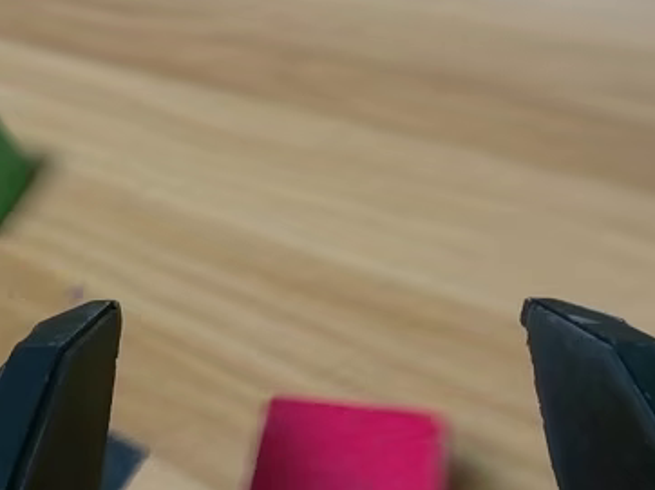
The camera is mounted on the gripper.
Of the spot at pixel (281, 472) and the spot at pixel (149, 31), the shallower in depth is the spot at pixel (281, 472).
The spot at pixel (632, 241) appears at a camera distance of 21.1 centimeters.
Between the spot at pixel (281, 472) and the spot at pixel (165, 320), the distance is 9.3 centimeters.
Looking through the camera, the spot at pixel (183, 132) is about 27.4 centimeters away.
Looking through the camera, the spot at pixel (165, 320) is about 21.9 centimeters away.
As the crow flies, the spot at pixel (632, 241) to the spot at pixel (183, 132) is 16.1 centimeters.
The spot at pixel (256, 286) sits 22.2 centimeters from the camera.
